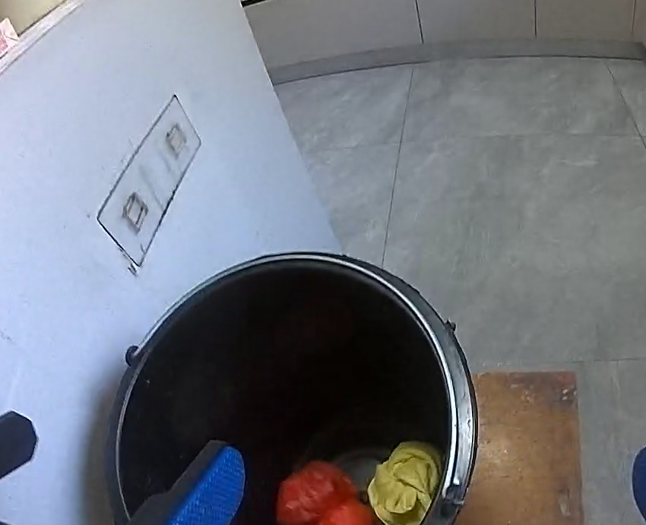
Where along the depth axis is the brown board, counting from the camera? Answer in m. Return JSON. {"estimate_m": 0.380}
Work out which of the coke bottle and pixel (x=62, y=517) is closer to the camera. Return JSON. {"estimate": null}
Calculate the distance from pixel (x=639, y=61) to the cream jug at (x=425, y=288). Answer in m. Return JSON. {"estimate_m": null}
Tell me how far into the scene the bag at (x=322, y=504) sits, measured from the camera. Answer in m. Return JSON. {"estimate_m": 0.391}
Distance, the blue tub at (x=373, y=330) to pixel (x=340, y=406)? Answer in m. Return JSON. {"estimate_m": null}
